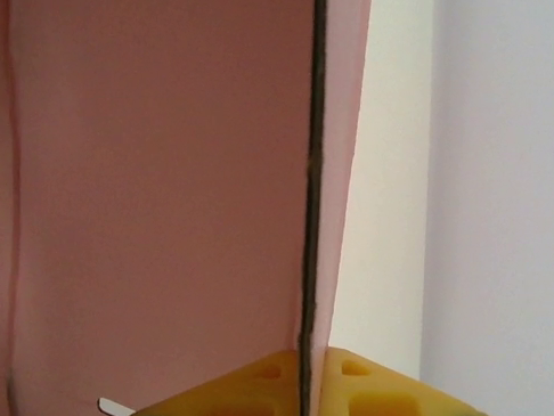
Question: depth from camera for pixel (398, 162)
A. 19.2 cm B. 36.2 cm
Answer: B.

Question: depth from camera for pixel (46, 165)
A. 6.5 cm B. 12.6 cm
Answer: B.

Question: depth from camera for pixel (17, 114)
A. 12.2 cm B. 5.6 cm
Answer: A.

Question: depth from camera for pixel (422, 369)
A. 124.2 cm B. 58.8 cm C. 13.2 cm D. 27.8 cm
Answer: B.

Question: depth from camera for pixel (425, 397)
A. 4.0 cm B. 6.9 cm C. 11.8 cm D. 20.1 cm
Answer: B.

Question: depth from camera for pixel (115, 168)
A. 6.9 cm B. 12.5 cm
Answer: B.

